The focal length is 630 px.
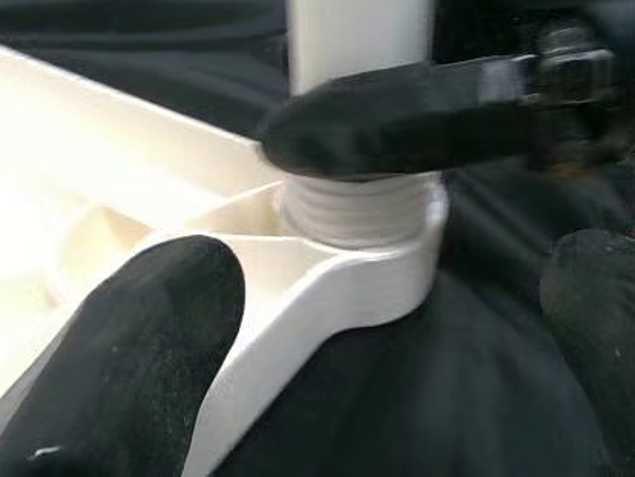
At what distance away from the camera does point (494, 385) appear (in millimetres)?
186

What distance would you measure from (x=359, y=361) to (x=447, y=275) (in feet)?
0.157

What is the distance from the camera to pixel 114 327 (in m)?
0.071

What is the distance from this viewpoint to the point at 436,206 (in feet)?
0.645

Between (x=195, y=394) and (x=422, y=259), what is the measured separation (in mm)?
120

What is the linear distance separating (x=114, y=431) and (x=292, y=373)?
0.405 feet

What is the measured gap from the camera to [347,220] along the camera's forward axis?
179mm

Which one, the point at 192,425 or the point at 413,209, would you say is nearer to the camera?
the point at 192,425

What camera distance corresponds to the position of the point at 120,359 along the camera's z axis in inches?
2.65

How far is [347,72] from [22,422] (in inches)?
4.80

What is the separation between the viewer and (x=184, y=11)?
1.151ft

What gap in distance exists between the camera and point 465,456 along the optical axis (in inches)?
6.73

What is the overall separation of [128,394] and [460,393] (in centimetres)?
13.7

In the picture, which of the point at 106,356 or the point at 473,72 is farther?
the point at 473,72

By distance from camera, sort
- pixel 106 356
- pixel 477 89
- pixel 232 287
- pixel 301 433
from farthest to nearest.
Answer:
pixel 301 433 > pixel 477 89 > pixel 232 287 > pixel 106 356

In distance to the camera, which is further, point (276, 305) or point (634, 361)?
point (276, 305)

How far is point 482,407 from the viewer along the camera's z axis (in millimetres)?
181

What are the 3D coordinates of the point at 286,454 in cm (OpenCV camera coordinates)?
(-0.8, 5.8, 17.0)

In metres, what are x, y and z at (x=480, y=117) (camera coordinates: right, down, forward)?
(0.036, -0.027, 0.136)

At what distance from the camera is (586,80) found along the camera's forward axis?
13.0 centimetres

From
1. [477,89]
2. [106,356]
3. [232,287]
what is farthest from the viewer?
[477,89]

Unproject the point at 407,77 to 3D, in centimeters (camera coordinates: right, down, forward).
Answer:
(2.1, -3.8, 14.6)
